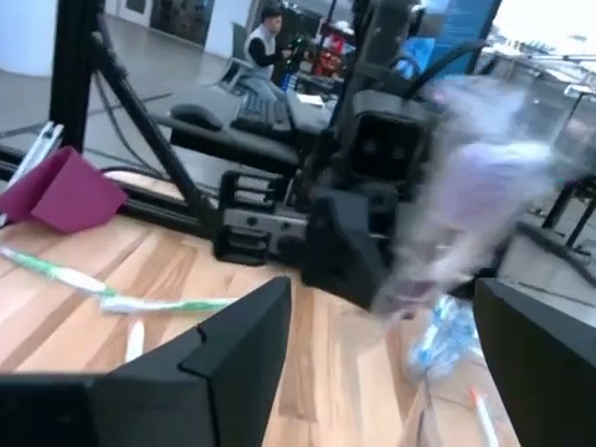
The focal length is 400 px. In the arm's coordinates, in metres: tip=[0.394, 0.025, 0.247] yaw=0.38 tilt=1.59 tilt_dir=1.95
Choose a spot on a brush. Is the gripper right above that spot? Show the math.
Brush: pixel (476, 204)
Going straight down, the gripper lands: below the image
Gap right in the image: about 0.016 m
Gap up in the image: about 0.007 m
Image right, in the arm's axes = (cos(yaw), sin(yaw)) = (cos(0.38), sin(0.38)) = (0.929, 0.371)
Image up, in the arm's axes = (-sin(yaw), cos(yaw)) = (-0.371, 0.929)
Move = gap right * image right + gap up * image up = 0.016 * (0.929, 0.371) + 0.007 * (-0.371, 0.929) = (0.012, 0.012) m
New position = tip + move = (0.394, 0.025) + (0.012, 0.012) = (0.406, 0.037) m
Distance to move = sqrt(0.012^2 + 0.012^2) = 0.017 m
Lined up (within 0.02 m)? 0.017 < 0.02, so yes
